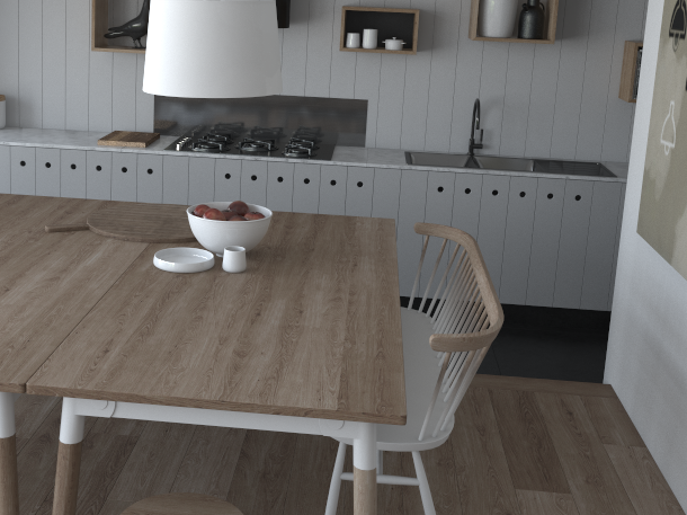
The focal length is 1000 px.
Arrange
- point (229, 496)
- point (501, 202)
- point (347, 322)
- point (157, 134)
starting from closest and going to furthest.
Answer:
1. point (347, 322)
2. point (229, 496)
3. point (501, 202)
4. point (157, 134)

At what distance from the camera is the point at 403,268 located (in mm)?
5821

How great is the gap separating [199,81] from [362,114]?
3.29 metres

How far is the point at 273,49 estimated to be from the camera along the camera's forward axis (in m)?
3.05

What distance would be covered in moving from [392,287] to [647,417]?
138 centimetres

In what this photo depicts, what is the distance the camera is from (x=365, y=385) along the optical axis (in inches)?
101

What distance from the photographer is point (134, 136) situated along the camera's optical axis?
5.95m

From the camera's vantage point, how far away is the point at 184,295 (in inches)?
125

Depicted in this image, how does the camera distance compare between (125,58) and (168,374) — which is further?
(125,58)

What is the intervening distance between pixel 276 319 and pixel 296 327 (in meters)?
0.09

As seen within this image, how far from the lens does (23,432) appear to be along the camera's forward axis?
3824 millimetres

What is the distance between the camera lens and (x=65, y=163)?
225 inches

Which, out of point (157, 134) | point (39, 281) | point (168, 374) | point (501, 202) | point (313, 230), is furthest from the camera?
point (157, 134)

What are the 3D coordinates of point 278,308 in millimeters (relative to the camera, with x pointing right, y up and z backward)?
(-202, -157, -3111)

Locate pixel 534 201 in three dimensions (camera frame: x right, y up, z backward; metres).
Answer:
(1.07, 0.32, -5.69)

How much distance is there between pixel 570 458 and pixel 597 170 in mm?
2350

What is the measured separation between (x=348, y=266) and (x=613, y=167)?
9.54ft

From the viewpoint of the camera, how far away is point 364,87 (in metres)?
6.11

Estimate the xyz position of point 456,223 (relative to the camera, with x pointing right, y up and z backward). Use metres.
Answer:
(0.64, 0.20, -5.74)

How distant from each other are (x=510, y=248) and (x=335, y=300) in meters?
2.73

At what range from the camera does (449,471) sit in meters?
3.78

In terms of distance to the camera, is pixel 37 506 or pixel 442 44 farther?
pixel 442 44

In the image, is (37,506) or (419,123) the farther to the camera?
(419,123)
